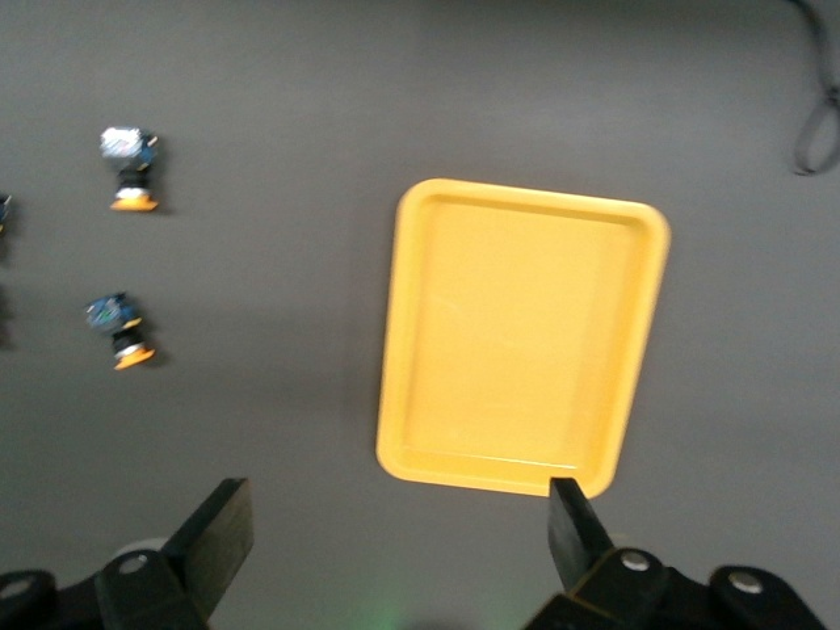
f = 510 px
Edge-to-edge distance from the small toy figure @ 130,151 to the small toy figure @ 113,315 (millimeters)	93 mm
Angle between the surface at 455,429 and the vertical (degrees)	89°
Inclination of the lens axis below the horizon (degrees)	75°
